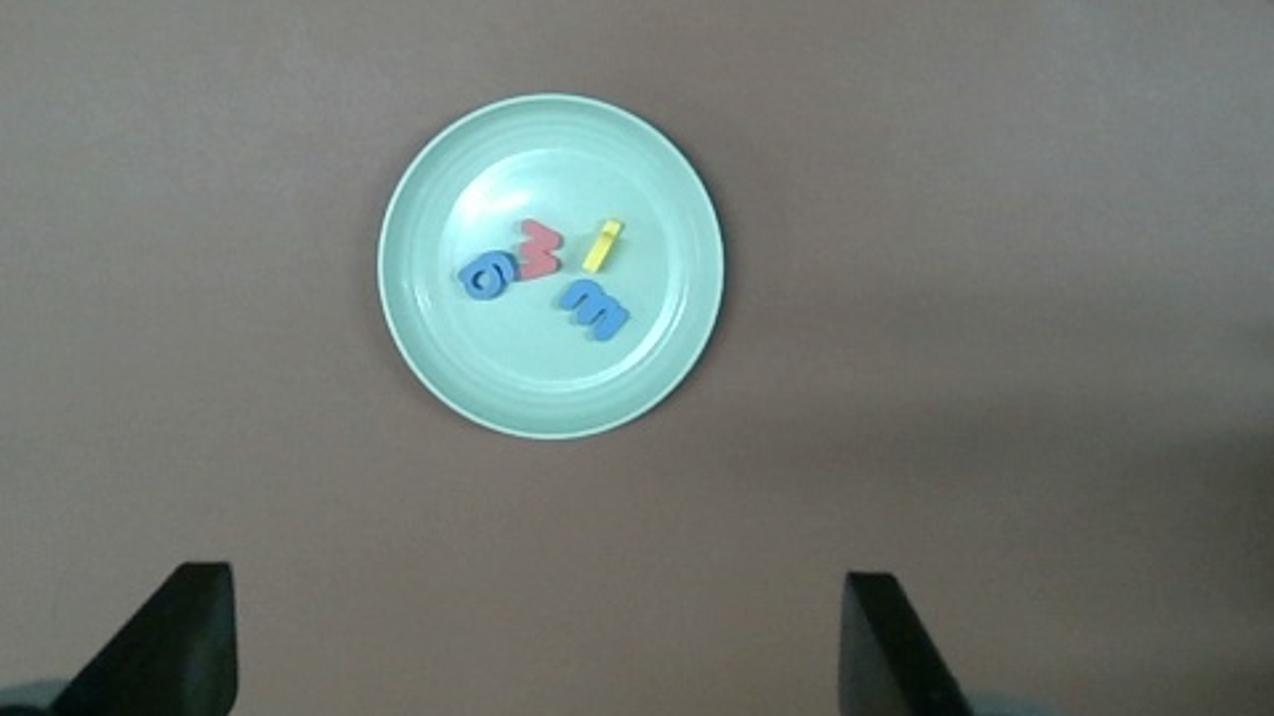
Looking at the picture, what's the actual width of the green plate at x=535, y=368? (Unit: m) 0.199 meters
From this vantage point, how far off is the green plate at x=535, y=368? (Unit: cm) 61.6 centimeters
